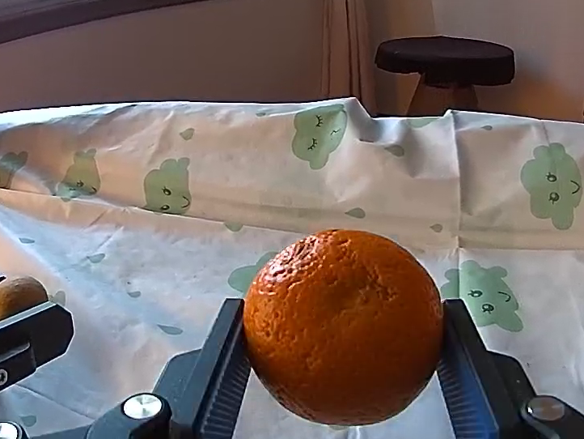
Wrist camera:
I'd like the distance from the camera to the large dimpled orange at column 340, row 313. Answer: That's 3.8 inches.
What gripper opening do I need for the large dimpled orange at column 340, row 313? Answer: Close to 1.7 inches.
